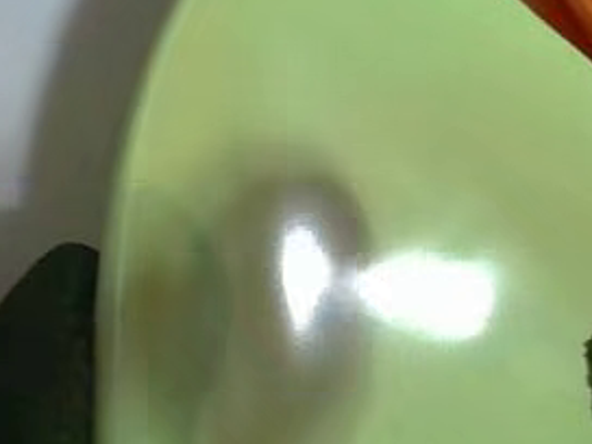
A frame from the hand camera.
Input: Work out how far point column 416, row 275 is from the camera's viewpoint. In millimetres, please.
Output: 150 millimetres.
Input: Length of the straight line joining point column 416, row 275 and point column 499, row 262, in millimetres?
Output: 22 millimetres.
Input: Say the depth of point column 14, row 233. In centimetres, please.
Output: 9.9 centimetres.
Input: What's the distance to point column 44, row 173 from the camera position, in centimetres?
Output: 10.5 centimetres.
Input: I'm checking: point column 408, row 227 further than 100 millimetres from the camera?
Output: Yes.
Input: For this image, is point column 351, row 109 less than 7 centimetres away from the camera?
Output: No.
